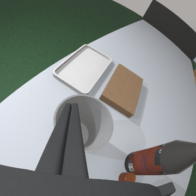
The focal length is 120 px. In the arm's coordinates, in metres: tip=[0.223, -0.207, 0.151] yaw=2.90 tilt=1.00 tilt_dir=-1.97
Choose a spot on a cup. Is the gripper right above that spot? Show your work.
Cup: at (90, 120)
Where the gripper would land, going straight down: (61, 137)
Offset right in the image ≈ 0.053 m
Offset up in the image ≈ 0.033 m
Image right, in the arm's axes = (cos(yaw), sin(yaw)) = (cos(2.90), sin(2.90)) = (-0.971, 0.239)
Image up, in the arm's axes = (-sin(yaw), cos(yaw)) = (-0.239, -0.971)
Move = offset right · image right + offset up · image up = 0.053 · (-0.971, 0.239) + 0.033 · (-0.239, -0.971) = (-0.059, -0.019) m
New position = tip + move = (0.223, -0.207) + (-0.059, -0.019) = (0.164, -0.226) m
Distance to move = √((-0.059)² + (-0.019)²) = 0.062 m
Lined up (within 0.02 m)? 0.062 ≥ 0.02, so no
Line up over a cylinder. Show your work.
Cylinder: at (127, 177)
Where the gripper would land, going straight down: (61, 137)
Offset right in the image ≈ 0.128 m
Offset up in the image ≈ -0.083 m
Image right, in the arm's axes = (cos(yaw), sin(yaw)) = (cos(2.90), sin(2.90)) = (-0.971, 0.239)
Image up, in the arm's axes = (-sin(yaw), cos(yaw)) = (-0.239, -0.971)
Move = offset right · image right + offset up · image up = 0.128 · (-0.971, 0.239) + (-0.083) · (-0.239, -0.971) = (-0.104, 0.111) m
New position = tip + move = (0.223, -0.207) + (-0.104, 0.111) = (0.119, -0.096) m
Distance to move = √((-0.104)² + 0.111²) = 0.152 m
Lined up to begin with (within 0.02 m)? 0.152 ≥ 0.02, so no
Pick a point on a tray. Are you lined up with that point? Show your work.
Tray: at (82, 69)
Where the gripper would land, going straight down: (61, 137)
Offset right in the image ≈ 0.043 m
Offset up in the image ≈ 0.189 m
Image right, in the arm's axes = (cos(yaw), sin(yaw)) = (cos(2.90), sin(2.90)) = (-0.971, 0.239)
Image up, in the arm's axes = (-sin(yaw), cos(yaw)) = (-0.239, -0.971)
Move = offset right · image right + offset up · image up = 0.043 · (-0.971, 0.239) + 0.189 · (-0.239, -0.971) = (-0.087, -0.173) m
New position = tip + move = (0.223, -0.207) + (-0.087, -0.173) = (0.136, -0.380) m
Distance to move = √((-0.087)² + (-0.173)²) = 0.194 m
Lined up (within 0.02 m)? 0.194 ≥ 0.02, so no
